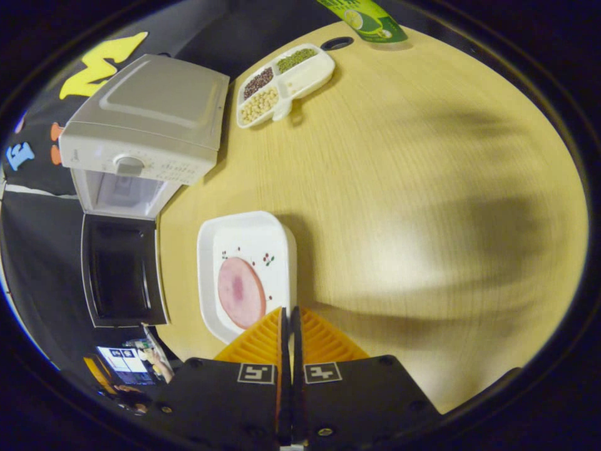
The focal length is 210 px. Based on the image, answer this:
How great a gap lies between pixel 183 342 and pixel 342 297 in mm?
513

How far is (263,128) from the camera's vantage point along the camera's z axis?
220mm

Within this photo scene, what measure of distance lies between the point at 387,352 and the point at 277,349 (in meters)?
0.090

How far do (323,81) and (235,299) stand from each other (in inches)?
11.13

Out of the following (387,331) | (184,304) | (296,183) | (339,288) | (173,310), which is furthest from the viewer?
(173,310)

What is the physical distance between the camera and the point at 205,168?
25.1 centimetres

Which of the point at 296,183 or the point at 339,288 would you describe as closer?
the point at 339,288

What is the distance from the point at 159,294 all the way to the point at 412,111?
0.667 metres

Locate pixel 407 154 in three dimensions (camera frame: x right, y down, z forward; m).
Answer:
(0.078, -0.058, 0.121)

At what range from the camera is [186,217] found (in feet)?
1.141

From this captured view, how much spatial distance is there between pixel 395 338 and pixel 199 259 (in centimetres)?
23.6

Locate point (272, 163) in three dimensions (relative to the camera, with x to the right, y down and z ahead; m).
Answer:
(-0.030, -0.075, 0.204)

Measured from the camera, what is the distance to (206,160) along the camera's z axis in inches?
9.46

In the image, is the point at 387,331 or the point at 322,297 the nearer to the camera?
the point at 387,331

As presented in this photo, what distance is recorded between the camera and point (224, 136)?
0.935ft

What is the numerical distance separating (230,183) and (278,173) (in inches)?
3.55

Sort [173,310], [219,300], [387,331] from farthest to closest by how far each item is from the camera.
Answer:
1. [173,310]
2. [219,300]
3. [387,331]

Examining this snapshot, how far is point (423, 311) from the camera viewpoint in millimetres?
104

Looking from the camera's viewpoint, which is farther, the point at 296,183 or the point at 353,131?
the point at 296,183

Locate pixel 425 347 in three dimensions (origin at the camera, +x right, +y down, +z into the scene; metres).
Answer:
(0.092, 0.097, 0.095)

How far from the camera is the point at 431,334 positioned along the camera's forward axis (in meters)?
0.095

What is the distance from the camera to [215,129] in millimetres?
258

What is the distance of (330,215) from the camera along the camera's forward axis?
0.517 ft
